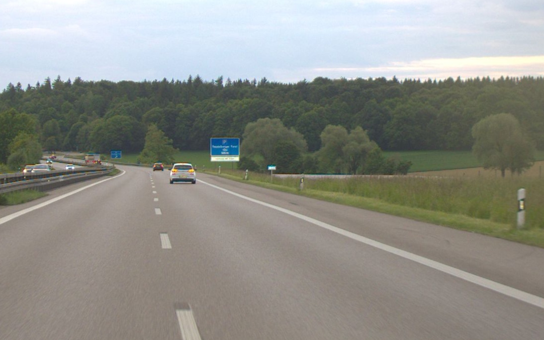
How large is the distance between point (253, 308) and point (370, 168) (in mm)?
62580

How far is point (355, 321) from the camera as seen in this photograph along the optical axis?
1590 cm

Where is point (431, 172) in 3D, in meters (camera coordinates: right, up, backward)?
(6.05, -0.10, -65.26)

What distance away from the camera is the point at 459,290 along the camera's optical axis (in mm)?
19942

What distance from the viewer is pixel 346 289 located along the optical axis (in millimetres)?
19620

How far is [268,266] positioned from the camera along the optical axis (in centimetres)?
2374

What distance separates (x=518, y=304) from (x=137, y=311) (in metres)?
4.28

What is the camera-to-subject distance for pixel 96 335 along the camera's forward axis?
14343 mm

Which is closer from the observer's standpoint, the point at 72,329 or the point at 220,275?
the point at 72,329

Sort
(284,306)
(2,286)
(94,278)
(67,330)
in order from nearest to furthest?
(67,330)
(284,306)
(2,286)
(94,278)

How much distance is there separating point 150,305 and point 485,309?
3.40 metres

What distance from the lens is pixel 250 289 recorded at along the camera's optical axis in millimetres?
19427

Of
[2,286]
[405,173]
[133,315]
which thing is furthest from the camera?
[405,173]

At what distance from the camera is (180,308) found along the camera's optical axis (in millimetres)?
16924

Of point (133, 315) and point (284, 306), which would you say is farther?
point (284, 306)

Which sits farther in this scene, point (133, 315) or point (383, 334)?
point (133, 315)

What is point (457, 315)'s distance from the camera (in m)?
16.7

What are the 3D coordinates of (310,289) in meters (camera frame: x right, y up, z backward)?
(0.44, -1.36, -19.58)

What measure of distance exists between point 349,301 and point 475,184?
1618 inches

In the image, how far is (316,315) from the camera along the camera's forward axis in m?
16.5

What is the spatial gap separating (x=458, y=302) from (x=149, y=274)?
5056mm

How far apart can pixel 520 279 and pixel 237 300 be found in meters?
5.39

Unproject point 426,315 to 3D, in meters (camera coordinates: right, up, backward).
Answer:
(1.50, -1.41, -16.66)
